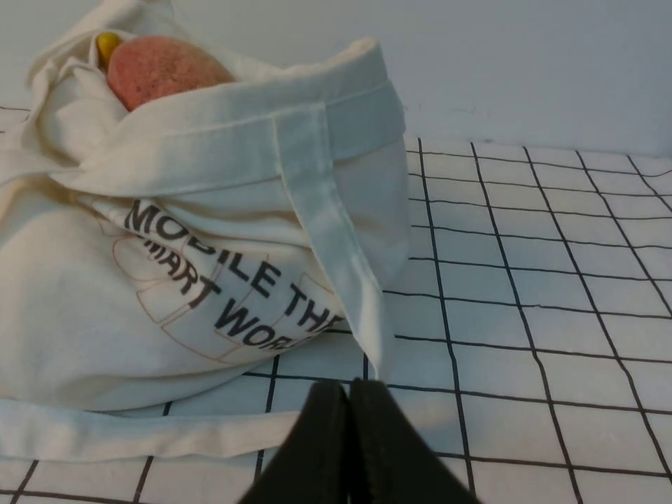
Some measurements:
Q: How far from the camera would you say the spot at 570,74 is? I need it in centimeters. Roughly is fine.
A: 50 centimetres.
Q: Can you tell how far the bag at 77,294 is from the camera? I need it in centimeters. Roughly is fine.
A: 23 centimetres.
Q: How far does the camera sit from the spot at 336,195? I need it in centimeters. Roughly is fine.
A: 24 centimetres.
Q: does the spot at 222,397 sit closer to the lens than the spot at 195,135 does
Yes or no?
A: No.
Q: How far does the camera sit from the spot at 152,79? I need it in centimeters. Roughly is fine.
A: 27 centimetres.
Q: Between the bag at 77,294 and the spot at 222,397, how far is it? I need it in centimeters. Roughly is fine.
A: 9 centimetres.
